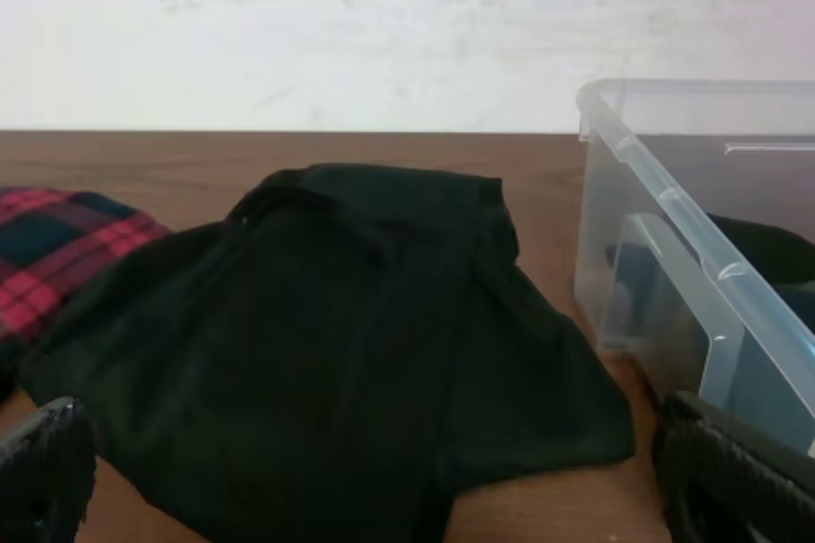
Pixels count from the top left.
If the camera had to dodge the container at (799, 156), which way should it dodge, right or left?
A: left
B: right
A
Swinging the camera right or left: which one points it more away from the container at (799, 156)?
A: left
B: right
A
